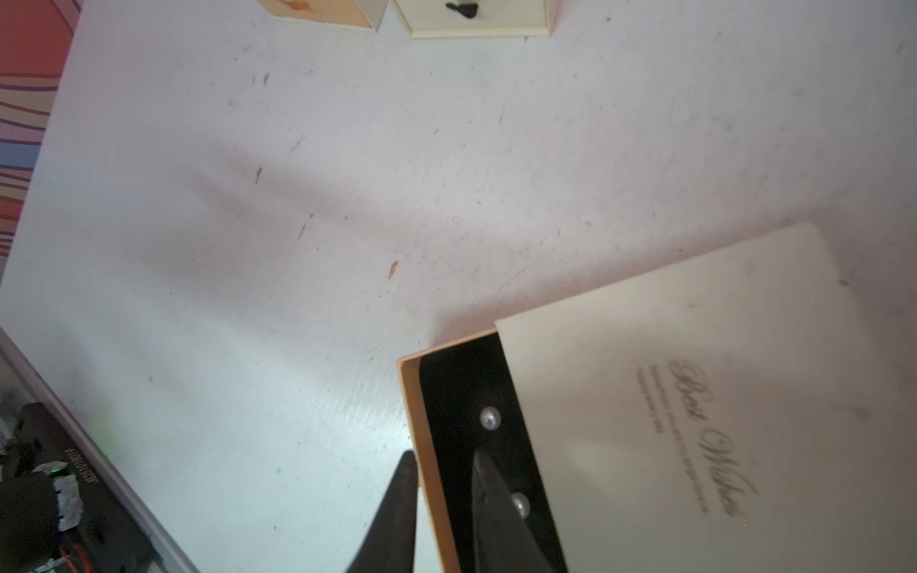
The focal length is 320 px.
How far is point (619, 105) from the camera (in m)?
0.14
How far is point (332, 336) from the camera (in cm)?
18.7
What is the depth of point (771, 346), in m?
0.09
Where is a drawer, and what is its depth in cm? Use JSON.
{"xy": [498, 22], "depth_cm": 15.5}
